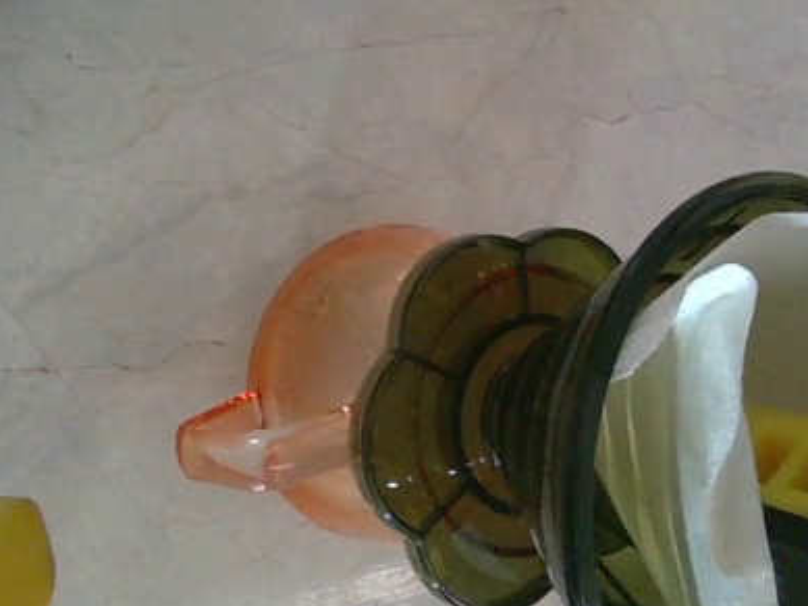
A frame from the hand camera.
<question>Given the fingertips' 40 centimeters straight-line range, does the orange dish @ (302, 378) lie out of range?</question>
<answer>nope</answer>
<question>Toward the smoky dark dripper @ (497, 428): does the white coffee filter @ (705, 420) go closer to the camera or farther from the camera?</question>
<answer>farther</answer>
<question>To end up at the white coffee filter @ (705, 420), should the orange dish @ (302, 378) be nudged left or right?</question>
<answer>right</answer>
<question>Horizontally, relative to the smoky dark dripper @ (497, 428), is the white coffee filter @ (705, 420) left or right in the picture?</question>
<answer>right</answer>
